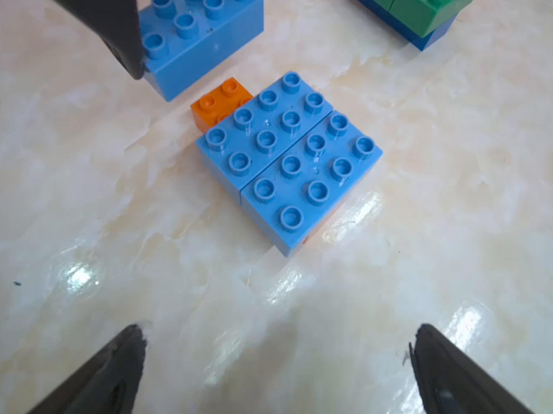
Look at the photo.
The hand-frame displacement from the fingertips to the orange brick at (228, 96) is 1.1 inches to the left, 2.2 inches up and 3.4 inches forward.
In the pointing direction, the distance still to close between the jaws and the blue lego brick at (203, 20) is 3.2 inches.
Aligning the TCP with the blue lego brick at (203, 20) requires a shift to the left.
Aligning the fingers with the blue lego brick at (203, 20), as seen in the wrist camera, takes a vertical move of 3.5 inches up.
